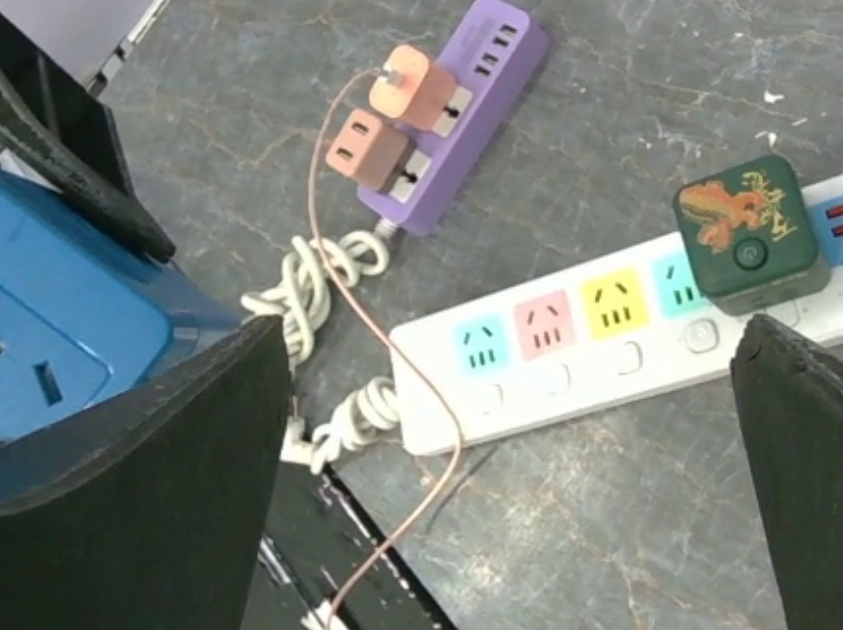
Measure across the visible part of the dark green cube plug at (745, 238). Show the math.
Physical size ≈ 5.4 cm
Edge pixels: (689, 259), (805, 217)
Apparent size = √((805 - 689)² + (259 - 217)²) = 123 px
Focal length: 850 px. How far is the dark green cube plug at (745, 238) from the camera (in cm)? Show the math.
Depth = focal length × physical size / apparent size = 850 × 5.4 / 123 = 37.3 cm
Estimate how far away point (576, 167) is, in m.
0.528
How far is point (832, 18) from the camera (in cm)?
48.2
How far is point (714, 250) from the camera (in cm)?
38.6
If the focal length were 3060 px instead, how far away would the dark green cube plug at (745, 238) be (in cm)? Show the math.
Depth = focal length × physical size / apparent size = 3060 × 5.4 / 123 = 134.3 cm
